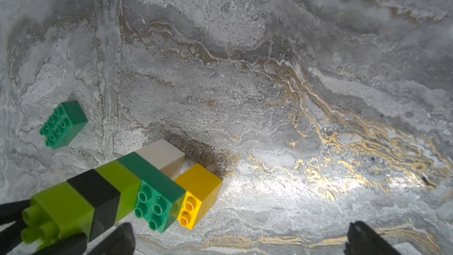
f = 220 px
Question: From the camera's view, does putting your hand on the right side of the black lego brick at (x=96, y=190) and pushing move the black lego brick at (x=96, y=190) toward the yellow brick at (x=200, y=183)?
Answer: no

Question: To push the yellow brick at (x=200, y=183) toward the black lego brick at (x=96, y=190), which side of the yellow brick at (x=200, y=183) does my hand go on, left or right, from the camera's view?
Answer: right

